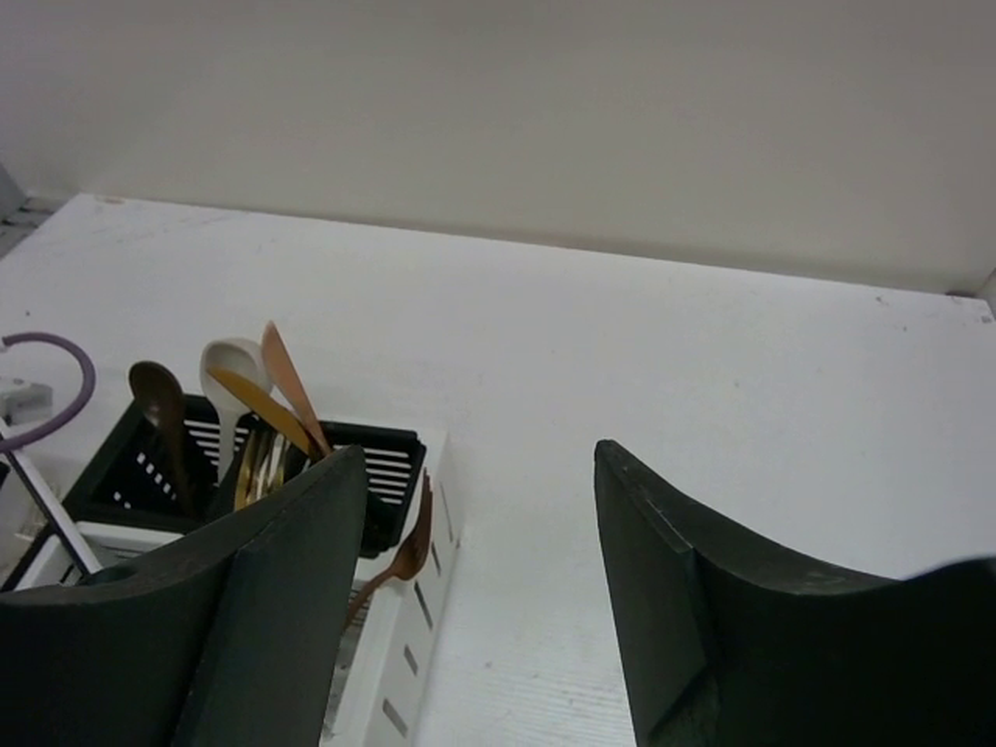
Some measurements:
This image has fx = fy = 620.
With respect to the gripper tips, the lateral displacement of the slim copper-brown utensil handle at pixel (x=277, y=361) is 0.129 m left.
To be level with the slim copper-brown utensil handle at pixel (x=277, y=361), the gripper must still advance 0.166 m.
